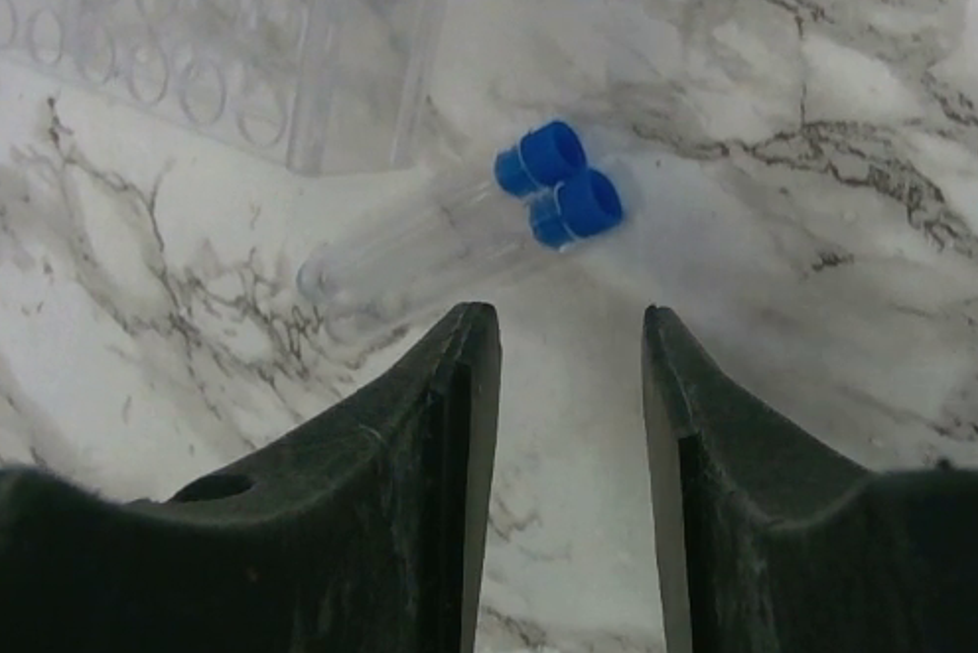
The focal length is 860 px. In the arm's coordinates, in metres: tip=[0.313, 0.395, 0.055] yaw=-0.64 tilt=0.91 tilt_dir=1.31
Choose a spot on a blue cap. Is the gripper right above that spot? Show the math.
Blue cap: pixel (578, 212)
Where the gripper would land: (650, 296)
Error right in the picture ≈ -0.011 m
Error up in the picture ≈ 0.018 m
Picture right, in the arm's axes = (cos(yaw), sin(yaw)) = (cos(-0.64), sin(-0.64)) = (0.802, -0.597)
Picture up, in the arm's axes = (-sin(yaw), cos(yaw)) = (0.597, 0.802)
Move = error right · picture right + error up · picture up = -0.011 · (0.802, -0.597) + 0.018 · (0.597, 0.802) = (0.002, 0.021) m
Target = tip + move = (0.313, 0.395) + (0.002, 0.021) = (0.315, 0.416) m
Distance to move = √(0.002² + 0.021²) = 0.021 m
Lined up (within 0.02 m)? 0.021 ≥ 0.02, so no
